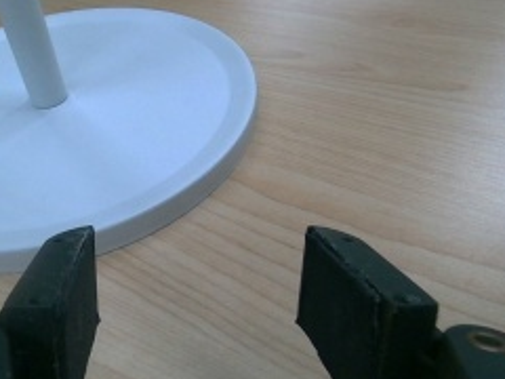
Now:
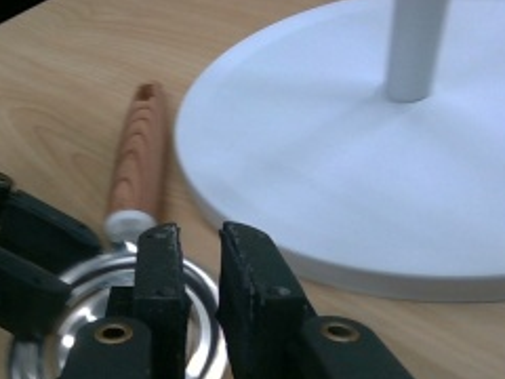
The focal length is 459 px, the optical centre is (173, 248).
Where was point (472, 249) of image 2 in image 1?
[48, 225]
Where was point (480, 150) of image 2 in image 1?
[85, 145]
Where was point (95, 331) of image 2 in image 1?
on the gripper
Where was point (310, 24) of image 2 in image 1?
out of view
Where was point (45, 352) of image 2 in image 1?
out of view
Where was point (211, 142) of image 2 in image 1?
out of view
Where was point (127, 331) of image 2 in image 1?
on the gripper
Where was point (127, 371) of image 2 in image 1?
on the gripper
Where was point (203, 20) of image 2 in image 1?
out of view
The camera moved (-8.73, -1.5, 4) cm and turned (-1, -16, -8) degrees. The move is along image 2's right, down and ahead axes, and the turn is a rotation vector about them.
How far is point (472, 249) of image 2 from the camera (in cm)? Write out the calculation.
Same point in image 1: (48, 225)
Lens distortion: small
Without the rotation = (48, 225) rotated by (1, 16, 8) degrees = (183, 210)
Shift in x = 183 − 472 = -289 px
Pixels from centre = 183 − 173 = 10 px
Depth = (focal length × move right − pixels from centre × move ahead) ÷ shift = (459 × (-8.73) − 10 × 4) ÷ (-289) = (-4007.07 − 40) ÷ (-289) = -4047.07 ÷ (-289) = 14.0 cm
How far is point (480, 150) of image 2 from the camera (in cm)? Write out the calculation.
Same point in image 1: (85, 145)
Lens distortion: small
Without the rotation = (85, 145) rotated by (1, 16, 8) degrees = (230, 135)
Shift in x = 230 − 480 = -250 px
Pixels from centre = 230 − 173 = 57 px
Depth = (focal length × move right − pixels from centre × move ahead) ÷ shift = (459 × (-8.73) − 57 × 4) ÷ (-250) = (-4007.07 − 228) ÷ (-250) = -4235.07 ÷ (-250) = 16.9 cm
